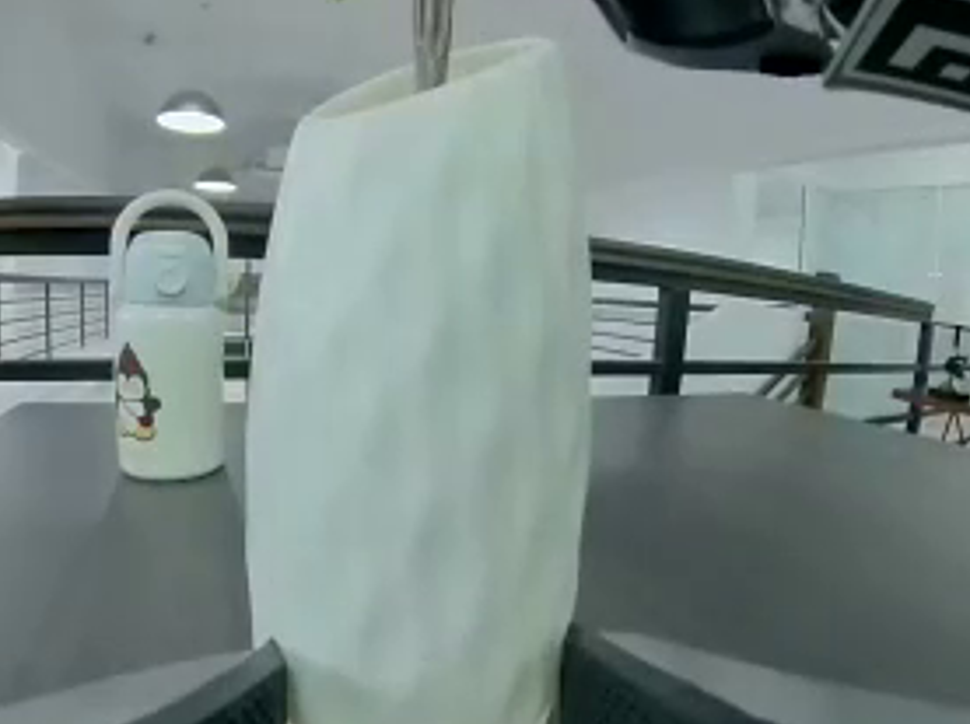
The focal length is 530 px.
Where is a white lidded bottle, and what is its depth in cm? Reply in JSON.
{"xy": [162, 386], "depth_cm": 35.2}
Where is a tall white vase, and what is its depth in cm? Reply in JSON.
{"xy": [421, 365], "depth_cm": 7.4}
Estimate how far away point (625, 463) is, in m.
0.48
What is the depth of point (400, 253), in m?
0.07
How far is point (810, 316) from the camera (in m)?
3.15
